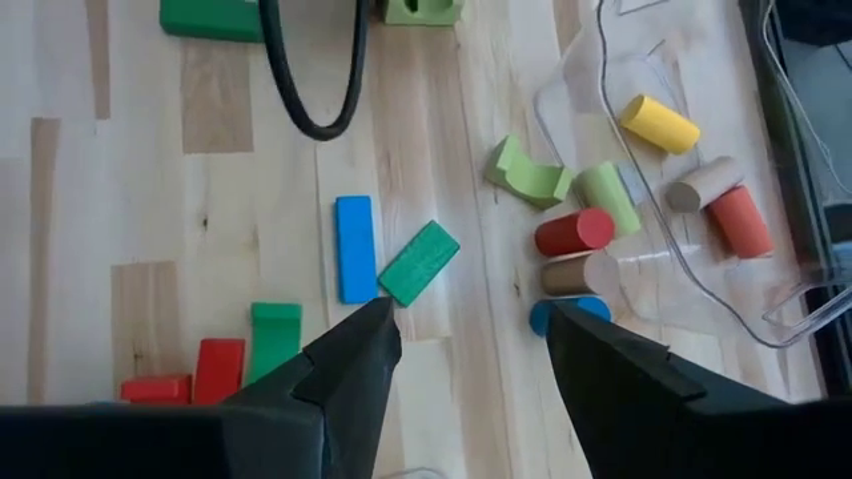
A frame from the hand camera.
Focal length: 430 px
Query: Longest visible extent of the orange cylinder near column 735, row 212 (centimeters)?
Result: I'd guess 6.2 centimeters.
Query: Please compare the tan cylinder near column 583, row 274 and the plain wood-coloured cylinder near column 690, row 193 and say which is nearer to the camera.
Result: Going with the tan cylinder.
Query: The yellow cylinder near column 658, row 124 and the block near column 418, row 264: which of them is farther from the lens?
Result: The farther one is the yellow cylinder.
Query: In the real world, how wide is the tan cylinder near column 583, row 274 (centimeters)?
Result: roughly 2.5 centimeters
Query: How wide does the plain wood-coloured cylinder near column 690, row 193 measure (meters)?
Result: I'd put it at 0.029 meters.
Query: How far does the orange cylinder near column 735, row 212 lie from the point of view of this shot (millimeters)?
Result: Close to 369 millimeters.
